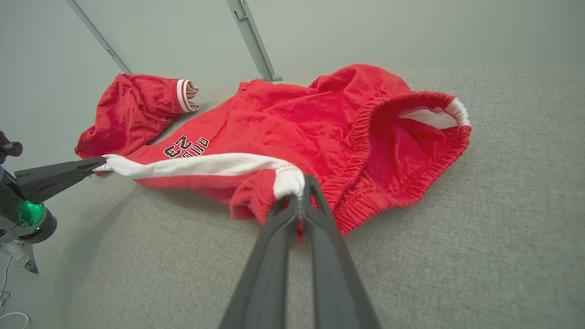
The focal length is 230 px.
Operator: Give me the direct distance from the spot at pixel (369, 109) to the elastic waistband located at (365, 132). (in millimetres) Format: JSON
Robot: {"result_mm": 16}
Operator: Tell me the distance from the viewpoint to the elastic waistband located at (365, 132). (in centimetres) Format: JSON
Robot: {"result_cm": 15.3}
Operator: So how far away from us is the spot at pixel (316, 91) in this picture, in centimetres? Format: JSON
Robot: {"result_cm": 21.7}
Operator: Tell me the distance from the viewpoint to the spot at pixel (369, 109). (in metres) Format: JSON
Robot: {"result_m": 0.154}
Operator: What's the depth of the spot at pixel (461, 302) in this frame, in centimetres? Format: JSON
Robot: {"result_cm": 11.5}
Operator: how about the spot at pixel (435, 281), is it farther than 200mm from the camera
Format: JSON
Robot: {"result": false}
